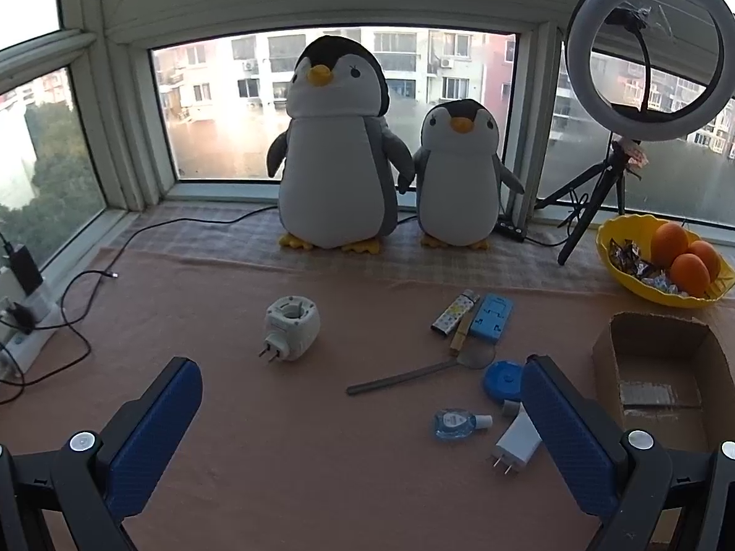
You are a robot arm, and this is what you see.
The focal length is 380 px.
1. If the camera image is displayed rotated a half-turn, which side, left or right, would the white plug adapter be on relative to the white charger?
right
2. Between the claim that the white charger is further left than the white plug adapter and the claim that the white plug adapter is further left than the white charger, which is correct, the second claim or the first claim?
the second claim
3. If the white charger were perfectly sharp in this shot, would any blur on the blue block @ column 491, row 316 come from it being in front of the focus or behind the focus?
behind the focus
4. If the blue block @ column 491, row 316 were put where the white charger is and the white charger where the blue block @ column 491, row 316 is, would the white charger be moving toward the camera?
no
